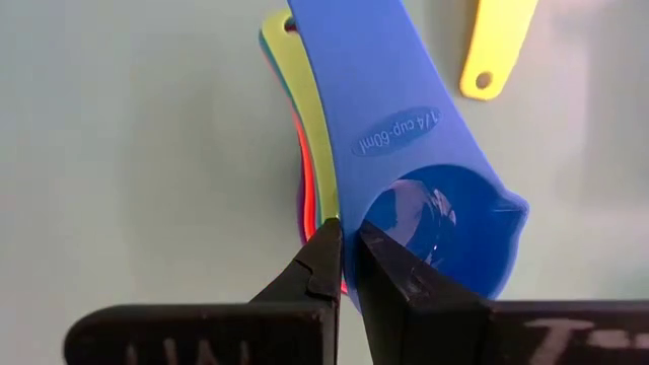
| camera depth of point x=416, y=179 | 12.0cm |
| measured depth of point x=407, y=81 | 9.5cm |
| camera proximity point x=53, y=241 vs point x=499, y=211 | point x=499, y=211 |
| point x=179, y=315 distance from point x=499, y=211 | 10.5cm |
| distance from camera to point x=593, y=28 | 22.7cm |
